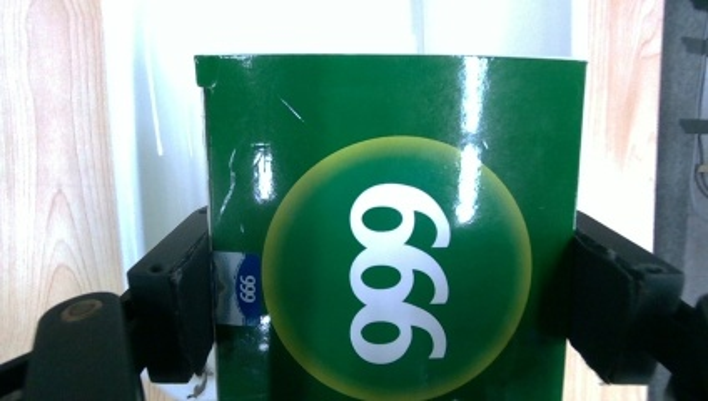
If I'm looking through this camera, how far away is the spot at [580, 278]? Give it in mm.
Around 76 mm
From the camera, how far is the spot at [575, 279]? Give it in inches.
Around 3.1 in
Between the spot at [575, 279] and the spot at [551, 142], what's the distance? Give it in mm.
Around 30 mm
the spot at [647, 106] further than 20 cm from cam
Yes
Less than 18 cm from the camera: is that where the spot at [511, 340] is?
Yes
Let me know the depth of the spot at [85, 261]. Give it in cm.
Around 22.6 cm
